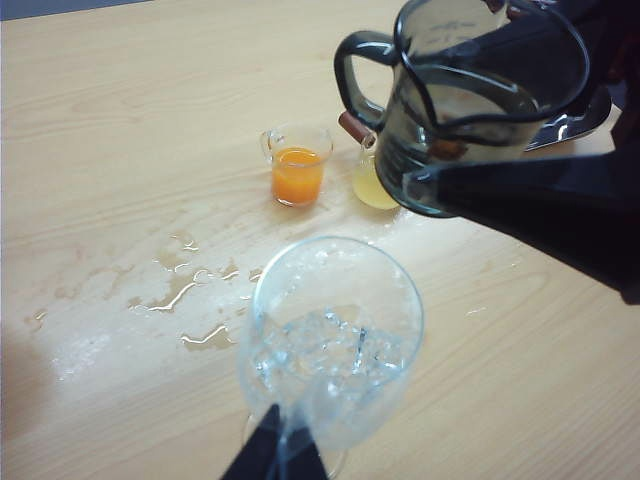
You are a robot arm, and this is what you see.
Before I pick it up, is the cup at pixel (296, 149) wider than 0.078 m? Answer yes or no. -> No.
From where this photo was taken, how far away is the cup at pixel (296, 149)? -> ~0.441 m.
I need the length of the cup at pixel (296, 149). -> ~0.083 m.
